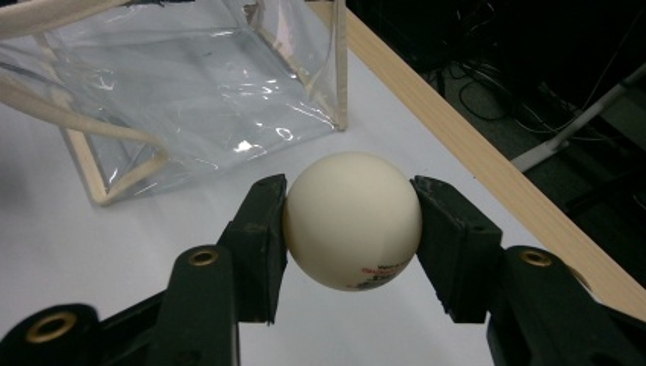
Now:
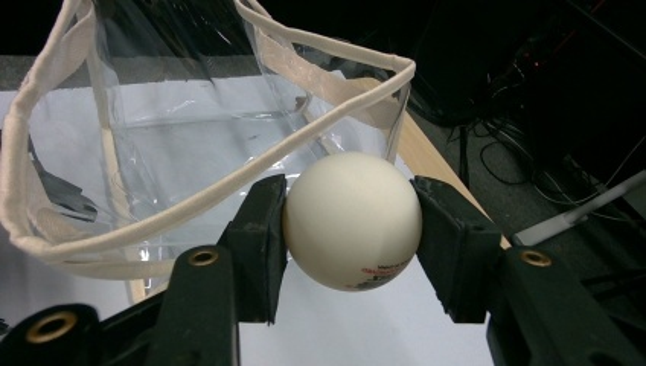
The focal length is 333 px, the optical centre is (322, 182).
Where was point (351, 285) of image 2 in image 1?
on the gripper
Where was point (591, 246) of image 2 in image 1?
[575, 169]
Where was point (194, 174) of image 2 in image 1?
[148, 88]
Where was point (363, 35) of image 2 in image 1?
out of view
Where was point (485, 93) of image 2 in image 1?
[457, 34]
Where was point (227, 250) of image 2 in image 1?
on the gripper
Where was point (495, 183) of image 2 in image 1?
[476, 121]
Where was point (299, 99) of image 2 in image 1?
[248, 8]
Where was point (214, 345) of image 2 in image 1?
on the gripper
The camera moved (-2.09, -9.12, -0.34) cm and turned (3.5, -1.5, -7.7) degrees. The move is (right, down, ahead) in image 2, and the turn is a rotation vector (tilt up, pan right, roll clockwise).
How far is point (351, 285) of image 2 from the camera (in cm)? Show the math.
Match in image 1: it moves with the camera, so can't triangulate
Estimated depth ≈ 8.7 cm
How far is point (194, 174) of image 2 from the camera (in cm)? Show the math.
Match in image 1: (148, 88)
Lens distortion: small
Corrected for the turn = (148, 88) rotated by (-3.5, 1.5, 7.7) degrees = (174, 90)
Disparity in y = 90 - 174 = -84 px
Pixels from centre = 90 - 182 = -92 px
Depth = (focal length × move down - pixels from centre × move ahead) / disparity = (333 × (-9.12) - (-92) × (-0.34)) / (-84) = (-3036.96 - 31.28) / (-84) = -3068.24 / (-84) = 36.5 cm
